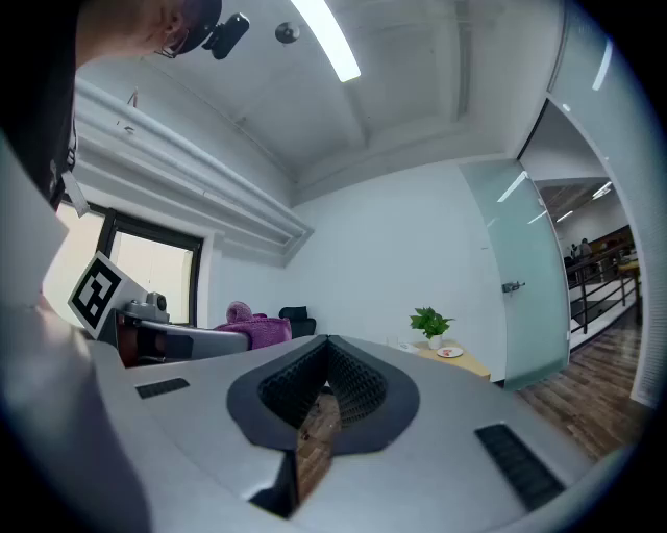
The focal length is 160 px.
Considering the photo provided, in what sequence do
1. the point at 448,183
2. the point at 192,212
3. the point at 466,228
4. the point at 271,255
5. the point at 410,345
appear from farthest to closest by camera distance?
the point at 271,255, the point at 448,183, the point at 466,228, the point at 192,212, the point at 410,345

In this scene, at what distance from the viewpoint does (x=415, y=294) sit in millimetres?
1392

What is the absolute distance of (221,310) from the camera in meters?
1.254

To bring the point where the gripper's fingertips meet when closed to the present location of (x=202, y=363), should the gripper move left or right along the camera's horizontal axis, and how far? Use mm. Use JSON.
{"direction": "left", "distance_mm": 53}

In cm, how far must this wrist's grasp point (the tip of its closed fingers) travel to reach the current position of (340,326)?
168.7

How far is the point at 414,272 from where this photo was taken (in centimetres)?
143.7

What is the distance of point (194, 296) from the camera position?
1238 mm

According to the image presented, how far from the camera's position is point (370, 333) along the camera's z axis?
1499mm

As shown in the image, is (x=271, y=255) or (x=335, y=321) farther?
(x=271, y=255)

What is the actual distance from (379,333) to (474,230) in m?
1.400

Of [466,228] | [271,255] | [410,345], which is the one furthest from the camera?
[271,255]

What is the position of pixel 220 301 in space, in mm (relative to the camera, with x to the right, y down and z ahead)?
(-1046, 369, 1270)

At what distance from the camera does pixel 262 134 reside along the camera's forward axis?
5.867 ft

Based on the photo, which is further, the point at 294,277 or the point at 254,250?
the point at 294,277

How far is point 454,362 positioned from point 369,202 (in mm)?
1733

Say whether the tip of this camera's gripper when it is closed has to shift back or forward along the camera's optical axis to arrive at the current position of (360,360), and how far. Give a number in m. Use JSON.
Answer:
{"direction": "back", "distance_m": 0.029}

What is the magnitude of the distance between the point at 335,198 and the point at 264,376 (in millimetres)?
2203

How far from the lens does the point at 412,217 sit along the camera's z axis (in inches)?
60.70

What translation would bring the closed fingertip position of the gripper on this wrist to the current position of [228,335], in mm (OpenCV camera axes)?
(-90, 16, 17)

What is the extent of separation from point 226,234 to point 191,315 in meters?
0.893

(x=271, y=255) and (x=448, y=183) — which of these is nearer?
(x=448, y=183)

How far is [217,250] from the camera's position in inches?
51.91

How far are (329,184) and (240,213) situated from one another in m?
1.411

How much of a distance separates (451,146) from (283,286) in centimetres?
309.9

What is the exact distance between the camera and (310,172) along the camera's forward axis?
2.511 m

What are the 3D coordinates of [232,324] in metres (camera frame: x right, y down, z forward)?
(-0.105, 0.066, 0.144)

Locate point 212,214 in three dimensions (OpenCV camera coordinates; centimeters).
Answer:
(-118.1, -46.2, 129.4)
